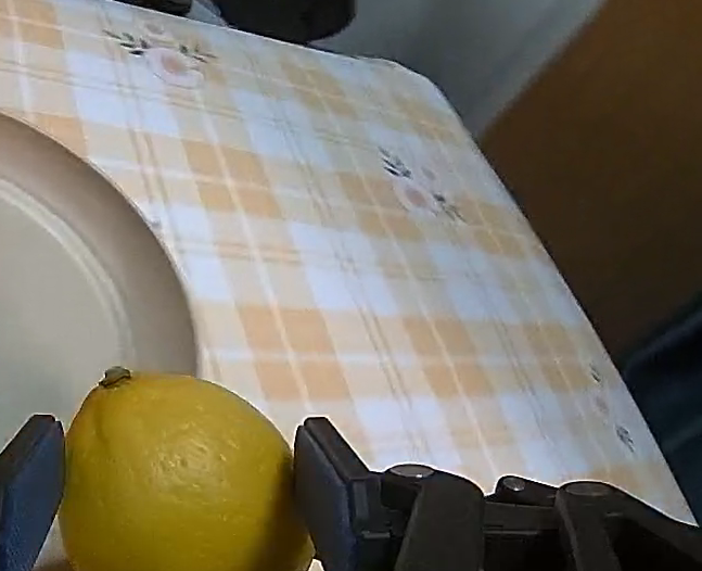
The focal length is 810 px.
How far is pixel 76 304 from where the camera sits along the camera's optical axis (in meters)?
0.299

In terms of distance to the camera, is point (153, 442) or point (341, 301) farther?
point (341, 301)

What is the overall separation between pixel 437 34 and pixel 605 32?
0.670 m

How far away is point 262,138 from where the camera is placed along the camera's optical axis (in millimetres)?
454

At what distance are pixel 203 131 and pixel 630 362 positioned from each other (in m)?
0.717

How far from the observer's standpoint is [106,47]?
42.3cm

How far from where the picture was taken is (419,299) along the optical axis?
45.0 cm

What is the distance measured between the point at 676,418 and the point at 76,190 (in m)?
0.819

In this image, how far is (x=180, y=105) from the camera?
428 mm

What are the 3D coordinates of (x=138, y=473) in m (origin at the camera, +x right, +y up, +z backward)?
(-0.039, -0.036, -0.145)

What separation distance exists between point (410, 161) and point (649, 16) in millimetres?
411

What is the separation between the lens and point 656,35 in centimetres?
78.4

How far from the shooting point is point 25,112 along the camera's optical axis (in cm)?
35.2

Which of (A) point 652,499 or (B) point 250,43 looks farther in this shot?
(B) point 250,43

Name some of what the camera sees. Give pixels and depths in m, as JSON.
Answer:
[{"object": "large yellow lemon", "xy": [187, 500], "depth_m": 0.145}, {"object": "checked tablecloth", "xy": [358, 259], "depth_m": 0.437}, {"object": "beige plate", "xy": [87, 270], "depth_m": 0.311}]

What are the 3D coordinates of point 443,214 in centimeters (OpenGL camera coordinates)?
(6.1, 4.5, -52.6)

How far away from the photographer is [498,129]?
902mm

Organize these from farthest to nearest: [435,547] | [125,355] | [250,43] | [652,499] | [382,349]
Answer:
1. [250,43]
2. [652,499]
3. [382,349]
4. [125,355]
5. [435,547]
